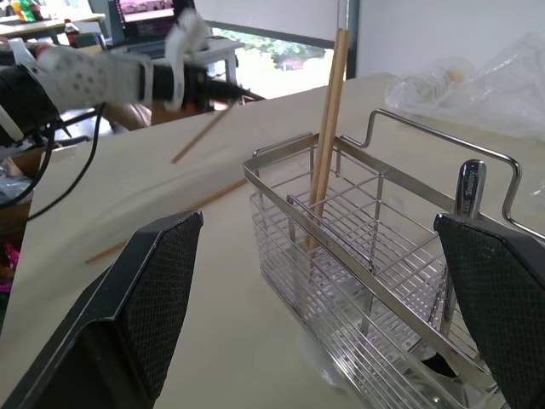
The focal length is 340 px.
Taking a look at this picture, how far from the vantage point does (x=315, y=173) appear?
0.293 m

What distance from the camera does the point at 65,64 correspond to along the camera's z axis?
33.3 cm

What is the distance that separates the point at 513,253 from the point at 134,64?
0.404 m

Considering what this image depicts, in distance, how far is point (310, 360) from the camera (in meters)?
0.283

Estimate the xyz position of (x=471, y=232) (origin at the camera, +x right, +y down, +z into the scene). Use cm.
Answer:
(5.1, 0.7, 8.3)

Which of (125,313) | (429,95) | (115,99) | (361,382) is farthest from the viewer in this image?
(429,95)

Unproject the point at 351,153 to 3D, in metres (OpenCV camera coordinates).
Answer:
(0.070, -0.042, 0.282)

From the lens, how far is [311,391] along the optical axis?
262 mm

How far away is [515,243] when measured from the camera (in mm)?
71

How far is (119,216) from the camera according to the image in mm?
468

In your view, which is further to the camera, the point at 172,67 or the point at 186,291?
the point at 172,67

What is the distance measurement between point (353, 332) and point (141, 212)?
33.9 cm

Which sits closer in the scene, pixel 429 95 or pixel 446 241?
pixel 446 241

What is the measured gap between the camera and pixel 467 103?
555 mm

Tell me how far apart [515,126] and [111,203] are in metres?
0.636

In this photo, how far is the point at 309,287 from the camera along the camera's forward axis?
0.271 meters

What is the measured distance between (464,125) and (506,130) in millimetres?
63

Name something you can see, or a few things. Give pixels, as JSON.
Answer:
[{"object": "shiny metal spoon", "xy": [467, 205]}]
